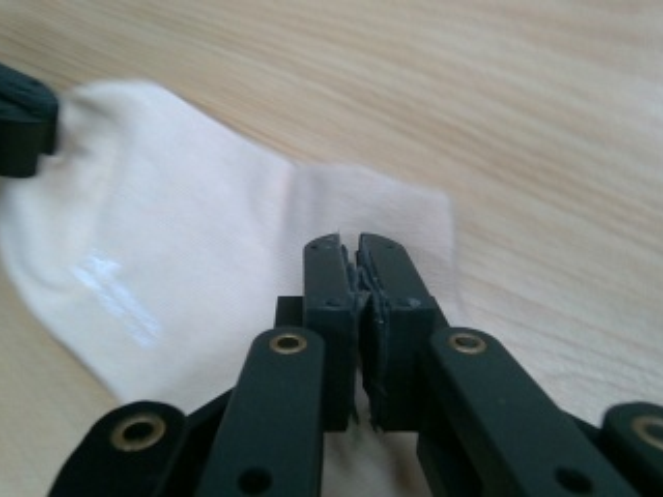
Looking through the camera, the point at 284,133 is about 15.6 cm away.
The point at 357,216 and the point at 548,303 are 5.5 cm apart.
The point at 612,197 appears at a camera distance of 12.3 cm.
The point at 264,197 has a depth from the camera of 14.4 cm.
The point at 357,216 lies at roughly 13.4 cm from the camera.
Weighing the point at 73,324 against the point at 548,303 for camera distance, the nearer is the point at 548,303.
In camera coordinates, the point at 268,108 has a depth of 16.3 cm.
